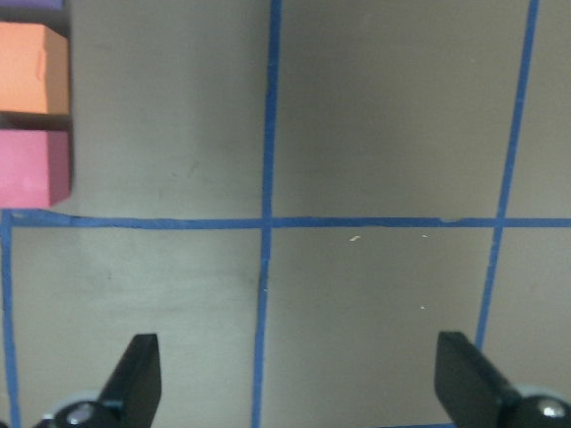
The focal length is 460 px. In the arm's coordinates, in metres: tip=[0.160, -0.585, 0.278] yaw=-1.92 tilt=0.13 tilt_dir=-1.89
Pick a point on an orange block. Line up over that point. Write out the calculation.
Orange block: at (14, 62)
Spot straight below the gripper: (242, 212)
Error right in the image ~ -0.166 m
Error up in the image ~ 0.125 m
Image right, in the arm's axes = (cos(yaw), sin(yaw)) = (cos(-1.92), sin(-1.92)) = (-0.342, -0.940)
Image up, in the arm's axes = (-sin(yaw), cos(yaw)) = (0.940, -0.342)
Move = error right * image right + error up * image up = -0.166 * (-0.342, -0.940) + 0.125 * (0.940, -0.342) = (0.174, 0.113) m
Goal = tip + move = (0.160, -0.585) + (0.174, 0.113) = (0.334, -0.472) m
Distance to move = sqrt(0.174**2 + 0.113**2) = 0.207 m
Lined up before moving (within 0.02 m)? 0.207 >= 0.02, so no
